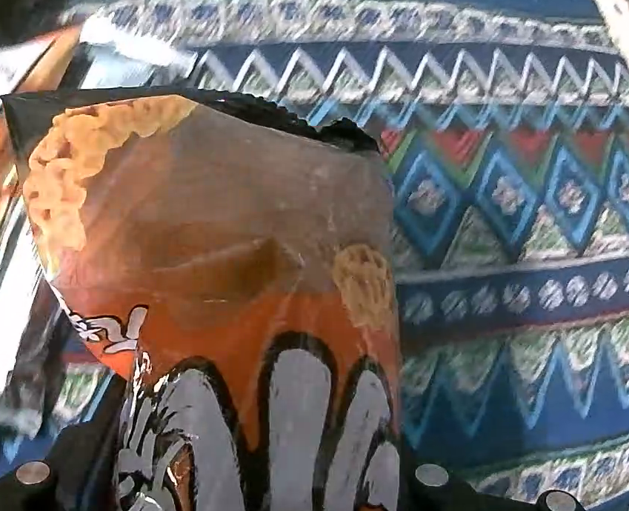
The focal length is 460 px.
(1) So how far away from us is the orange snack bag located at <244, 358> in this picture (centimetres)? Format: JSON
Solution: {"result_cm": 7.3}
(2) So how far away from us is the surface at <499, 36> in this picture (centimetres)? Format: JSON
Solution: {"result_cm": 18.8}
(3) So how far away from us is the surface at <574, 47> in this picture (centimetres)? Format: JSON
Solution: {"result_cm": 18.6}
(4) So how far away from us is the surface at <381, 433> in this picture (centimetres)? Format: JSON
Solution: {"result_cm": 7.8}
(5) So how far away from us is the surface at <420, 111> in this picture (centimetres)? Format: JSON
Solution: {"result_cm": 18.0}
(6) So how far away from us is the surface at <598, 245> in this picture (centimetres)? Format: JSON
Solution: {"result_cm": 17.2}
